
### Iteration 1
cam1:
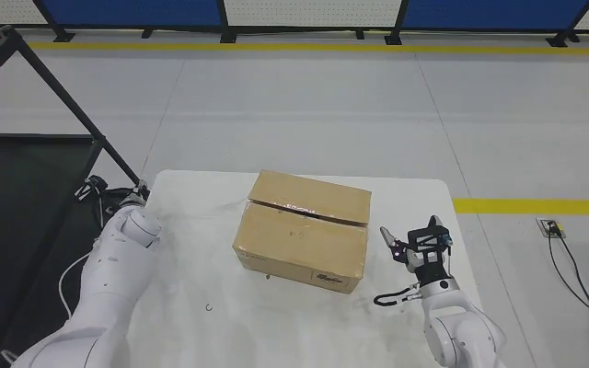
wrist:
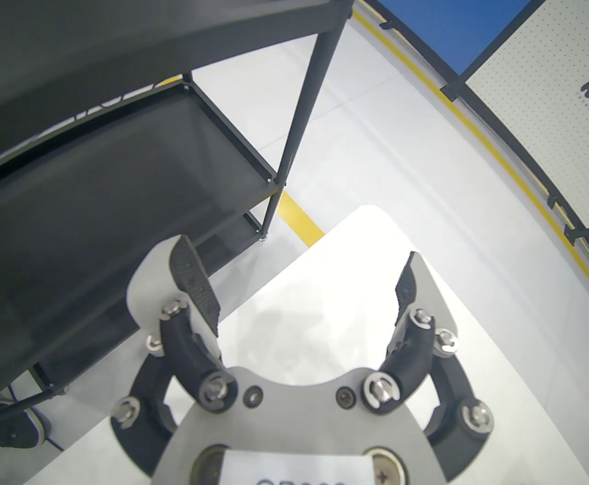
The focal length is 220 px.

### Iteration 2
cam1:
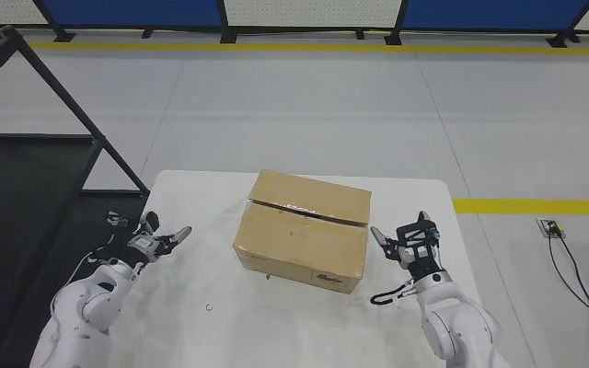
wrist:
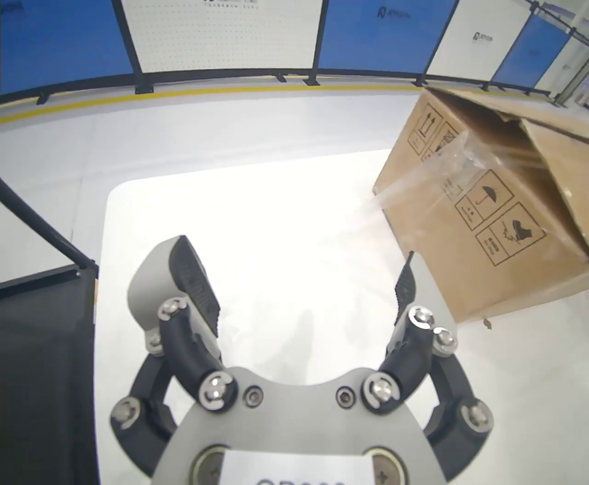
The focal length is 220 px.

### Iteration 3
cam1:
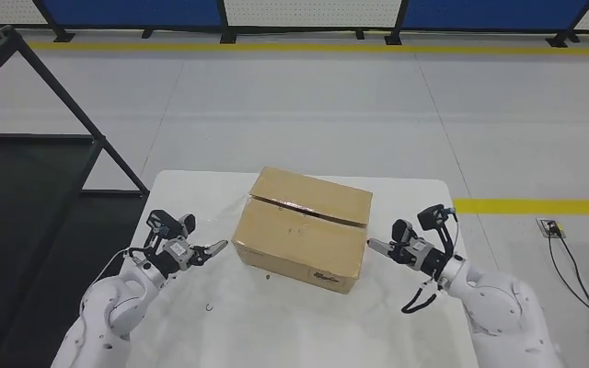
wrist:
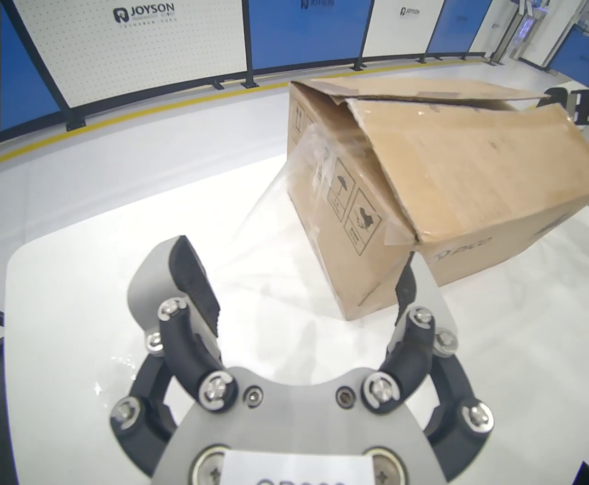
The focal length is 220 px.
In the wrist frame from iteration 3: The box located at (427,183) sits 14.2 centimeters from the camera.
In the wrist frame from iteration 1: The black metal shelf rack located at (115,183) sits 44.3 centimeters from the camera.
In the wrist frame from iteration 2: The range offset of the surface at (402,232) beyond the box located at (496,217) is 12.1 centimeters.
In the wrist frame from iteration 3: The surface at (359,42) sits 240.4 centimeters from the camera.
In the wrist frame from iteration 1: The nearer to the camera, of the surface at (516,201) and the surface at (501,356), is the surface at (501,356).
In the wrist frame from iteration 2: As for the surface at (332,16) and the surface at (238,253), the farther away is the surface at (332,16).
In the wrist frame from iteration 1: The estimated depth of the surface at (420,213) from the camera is 115.3 centimeters.
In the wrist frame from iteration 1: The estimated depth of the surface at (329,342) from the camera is 21.2 centimeters.
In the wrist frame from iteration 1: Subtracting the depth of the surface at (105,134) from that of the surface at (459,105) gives 109.3 centimeters.
